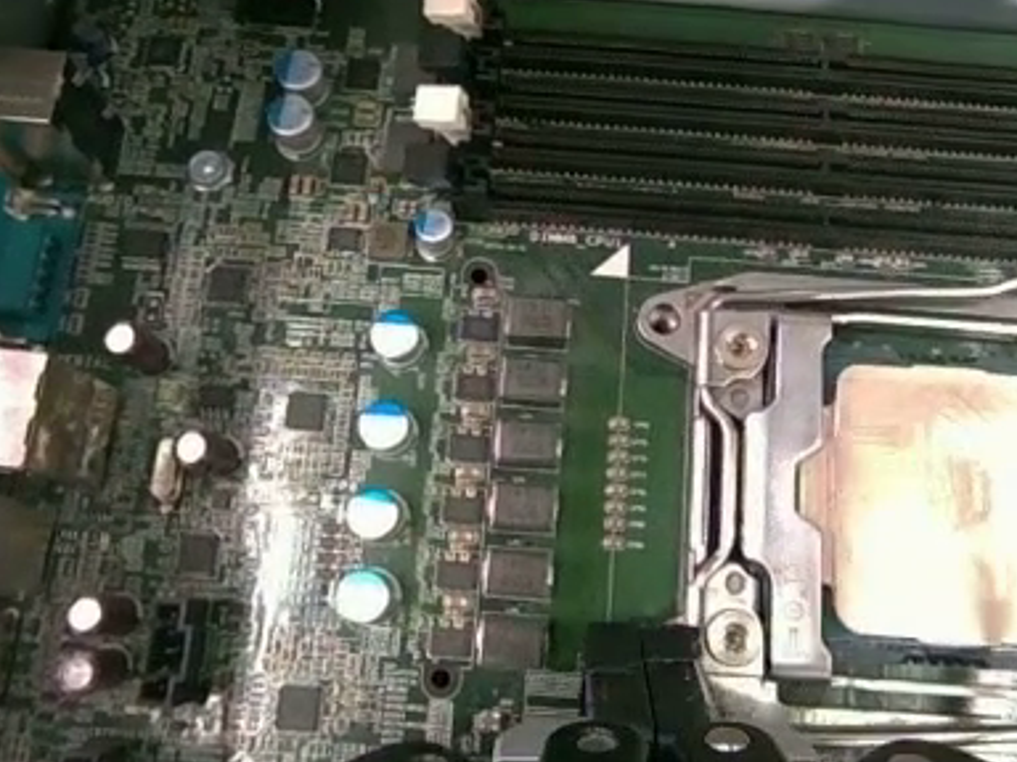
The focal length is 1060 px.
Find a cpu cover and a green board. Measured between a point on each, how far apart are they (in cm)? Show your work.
Cpu cover: pixel (936, 509), depth ≈ 16.6 cm
Green board: pixel (263, 390), depth ≈ 17.5 cm
Difference in the image plane ≈ 11.1 cm
Depth difference = 17.5 − 16.6 = 0.9 cm
Total distance = √(difference in the image plane² + depth difference²) = √(11.1² + 0.9²) = 11.1 cm
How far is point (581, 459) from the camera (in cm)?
17.4
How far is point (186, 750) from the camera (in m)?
0.159
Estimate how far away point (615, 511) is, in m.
0.171
